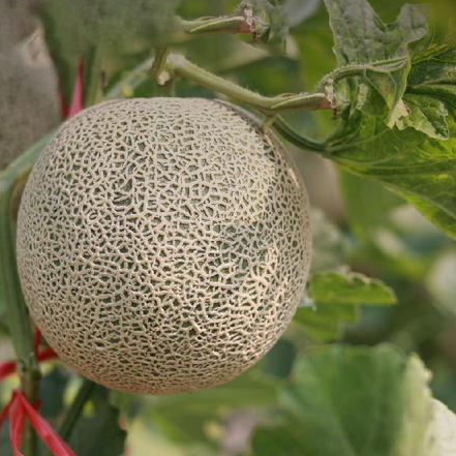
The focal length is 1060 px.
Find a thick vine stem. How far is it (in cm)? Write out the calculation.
Location: (245, 93)
Edge pixels: (166, 66), (328, 108)
Size in pixels = √((328 − 166)² + (108 − 66)²) = 167 px
Real size ≈ 7.7 cm
Depth = focal length × real size ÷ size in pixels = 1060 × 7.7 ÷ 167 = 48.9 cm
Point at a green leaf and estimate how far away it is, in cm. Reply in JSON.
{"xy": [373, 47], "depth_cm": 47.2}
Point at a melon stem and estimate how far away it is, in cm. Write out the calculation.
Location: (9, 268)
Edge pixels: (3, 172), (31, 454)
Size in pixels = √((31 − 3)² + (454 − 172)²) = 283 px
Real size ≈ 14.6 cm
Depth = focal length × real size ÷ size in pixels = 1060 × 14.6 ÷ 283 = 54.7 cm
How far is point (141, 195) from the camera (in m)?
0.459
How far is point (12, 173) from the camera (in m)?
0.548
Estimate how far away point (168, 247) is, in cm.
45.5
